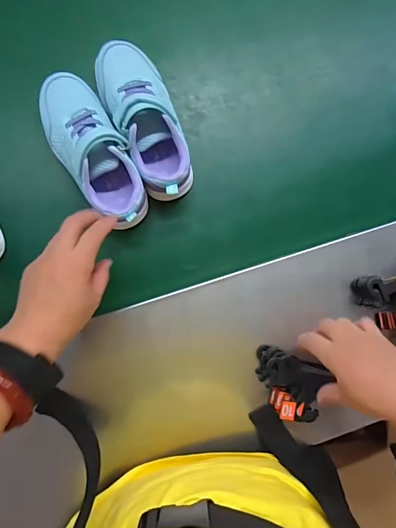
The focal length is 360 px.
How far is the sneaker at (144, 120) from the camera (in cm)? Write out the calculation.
Opposite edges: (107, 42), (183, 194)
Actual size parallel to the image plane ≈ 20.0 cm
Apparent size = √((183 - 107)² + (194 - 42)²) = 170 px
Depth = focal length × actual size / apparent size = 360 × 20.0 / 170 = 42.4 cm
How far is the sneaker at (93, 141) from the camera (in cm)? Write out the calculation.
Opposite edges: (46, 78), (142, 221)
Actual size parallel to the image plane ≈ 19.7 cm
Apparent size = √((142 - 46)² + (221 - 78)²) = 172 px
Depth = focal length × actual size / apparent size = 360 × 19.7 / 172 = 41.2 cm
